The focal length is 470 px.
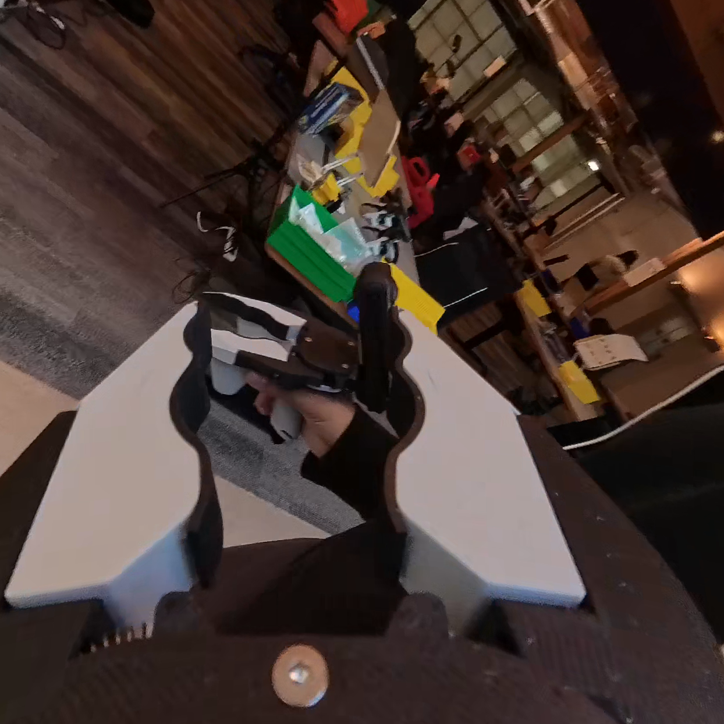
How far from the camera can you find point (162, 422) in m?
0.085

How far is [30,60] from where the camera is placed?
186.7 cm

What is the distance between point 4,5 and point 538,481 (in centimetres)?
285.8

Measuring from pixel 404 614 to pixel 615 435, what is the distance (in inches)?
13.45

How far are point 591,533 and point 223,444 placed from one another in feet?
5.524

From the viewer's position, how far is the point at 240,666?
5.0 cm

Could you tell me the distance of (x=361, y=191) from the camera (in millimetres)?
2096

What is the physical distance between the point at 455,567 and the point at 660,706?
0.081ft

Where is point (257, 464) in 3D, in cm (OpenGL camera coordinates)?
(-40.2, -38.6, -173.0)

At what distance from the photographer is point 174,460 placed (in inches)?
3.07

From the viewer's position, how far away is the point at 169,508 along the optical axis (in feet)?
0.229

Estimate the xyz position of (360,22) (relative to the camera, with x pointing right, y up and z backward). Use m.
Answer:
(-0.045, 3.341, -4.602)

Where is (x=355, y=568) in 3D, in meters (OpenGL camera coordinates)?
(-0.010, -0.211, -0.484)

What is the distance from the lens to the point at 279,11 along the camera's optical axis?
13.790ft

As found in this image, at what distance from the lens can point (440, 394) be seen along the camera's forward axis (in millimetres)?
100

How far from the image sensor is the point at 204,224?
227.9 cm
